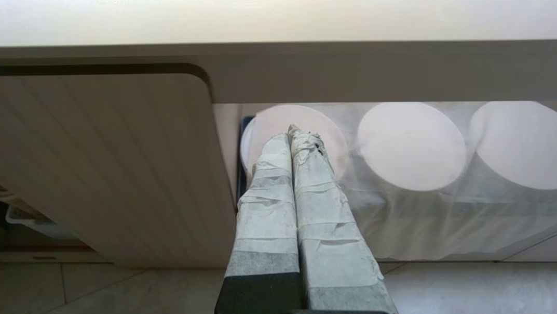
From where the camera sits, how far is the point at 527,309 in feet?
3.27

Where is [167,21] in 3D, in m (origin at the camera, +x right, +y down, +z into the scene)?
(-0.107, -0.131, 0.313)

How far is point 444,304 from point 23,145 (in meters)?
1.11

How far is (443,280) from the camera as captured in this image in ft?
3.40

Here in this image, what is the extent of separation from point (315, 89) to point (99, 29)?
225mm

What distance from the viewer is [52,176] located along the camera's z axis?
492 millimetres

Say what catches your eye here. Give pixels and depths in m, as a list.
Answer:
- thin white cloth [448, 216]: 0.722 m
- cabinet [85, 159]: 0.452 m

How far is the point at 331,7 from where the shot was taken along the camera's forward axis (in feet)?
1.08

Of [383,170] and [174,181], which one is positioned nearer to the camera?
[174,181]

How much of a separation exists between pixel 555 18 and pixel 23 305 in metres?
1.36

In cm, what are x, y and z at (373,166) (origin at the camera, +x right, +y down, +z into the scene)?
(19.7, 1.9, 70.6)

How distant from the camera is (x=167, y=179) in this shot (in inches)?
19.97

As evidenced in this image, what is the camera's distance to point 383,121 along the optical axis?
0.77 metres

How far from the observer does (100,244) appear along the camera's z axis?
80.7cm

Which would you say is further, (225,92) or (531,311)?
(531,311)

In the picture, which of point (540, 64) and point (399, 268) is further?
point (399, 268)

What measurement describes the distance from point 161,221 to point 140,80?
1.359ft

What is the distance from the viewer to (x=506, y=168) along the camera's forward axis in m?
0.72
